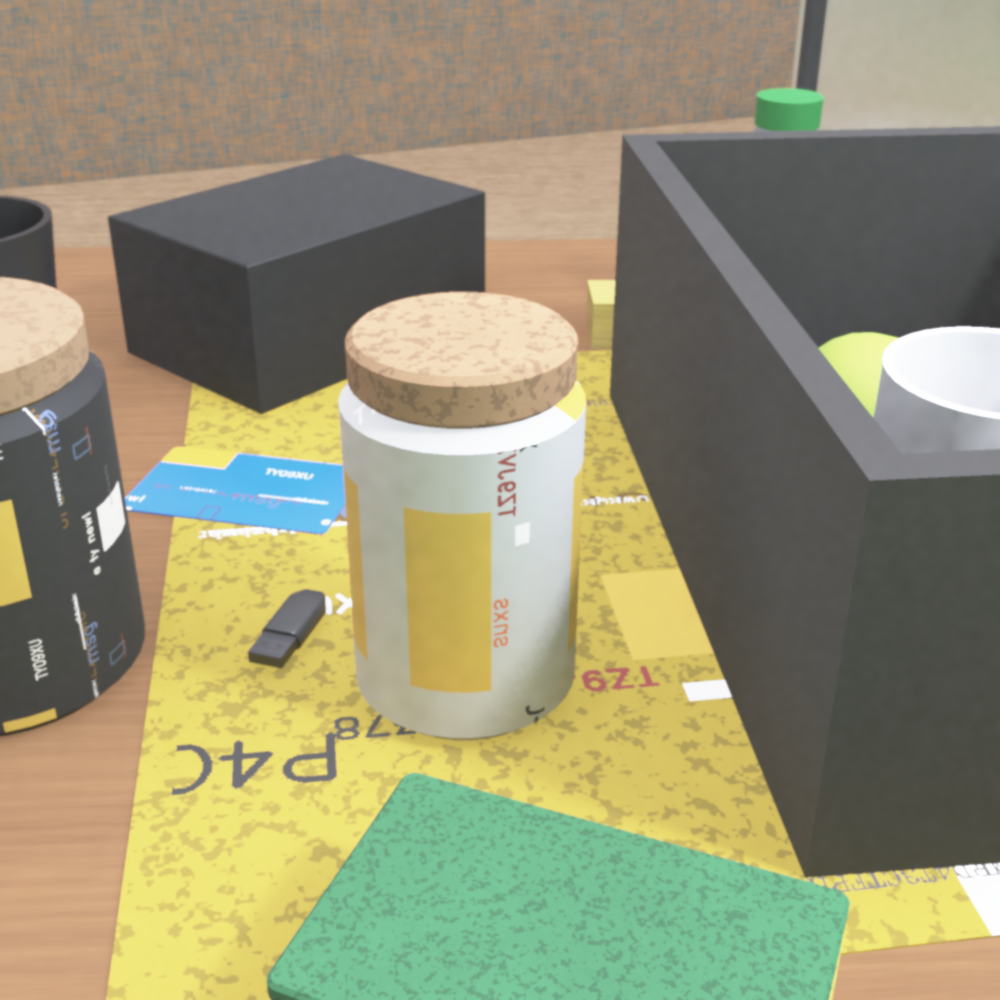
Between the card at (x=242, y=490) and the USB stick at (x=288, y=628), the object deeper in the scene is the card.
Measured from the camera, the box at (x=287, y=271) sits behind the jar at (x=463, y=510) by 22.2 centimeters.
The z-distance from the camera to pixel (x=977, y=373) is 43.5 centimeters.
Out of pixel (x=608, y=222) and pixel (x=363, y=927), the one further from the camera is pixel (x=608, y=222).
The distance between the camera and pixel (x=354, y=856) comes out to 30.6 centimeters.
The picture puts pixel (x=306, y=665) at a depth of 42.8 centimeters.
